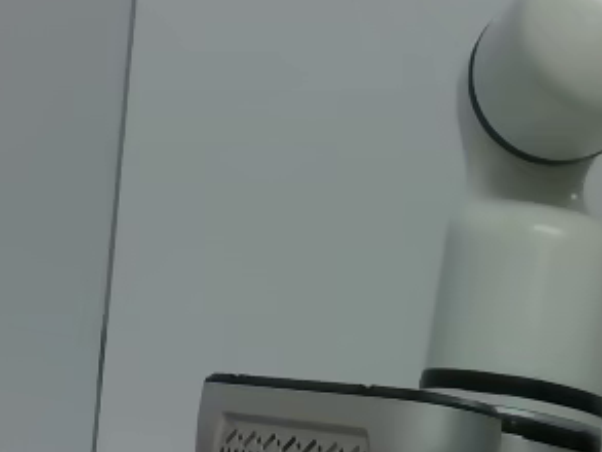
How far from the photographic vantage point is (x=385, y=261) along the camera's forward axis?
912 mm

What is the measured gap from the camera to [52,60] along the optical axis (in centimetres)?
86.1

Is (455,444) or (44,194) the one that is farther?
(44,194)

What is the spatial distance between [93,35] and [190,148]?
11.2 centimetres

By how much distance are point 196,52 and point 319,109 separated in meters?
0.108

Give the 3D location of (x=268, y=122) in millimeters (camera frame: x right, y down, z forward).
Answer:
(-25, -78, 941)

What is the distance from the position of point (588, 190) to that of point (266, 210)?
22.8cm

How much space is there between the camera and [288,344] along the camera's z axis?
92.5cm

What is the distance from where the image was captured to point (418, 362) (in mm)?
902

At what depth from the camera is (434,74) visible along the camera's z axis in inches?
35.97

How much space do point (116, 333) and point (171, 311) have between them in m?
0.049

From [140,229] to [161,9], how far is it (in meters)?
0.170

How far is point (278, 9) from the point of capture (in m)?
0.945

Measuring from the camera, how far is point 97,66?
922mm

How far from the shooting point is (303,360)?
0.922 meters

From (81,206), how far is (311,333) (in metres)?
0.194

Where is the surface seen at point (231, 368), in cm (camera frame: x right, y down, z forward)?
(-5.2, 10.7, 93.4)

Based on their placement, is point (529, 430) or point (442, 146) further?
point (442, 146)

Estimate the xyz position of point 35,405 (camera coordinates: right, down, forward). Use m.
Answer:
(-0.188, 0.128, 0.871)

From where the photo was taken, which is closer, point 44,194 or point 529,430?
point 529,430

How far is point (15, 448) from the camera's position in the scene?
85.0cm
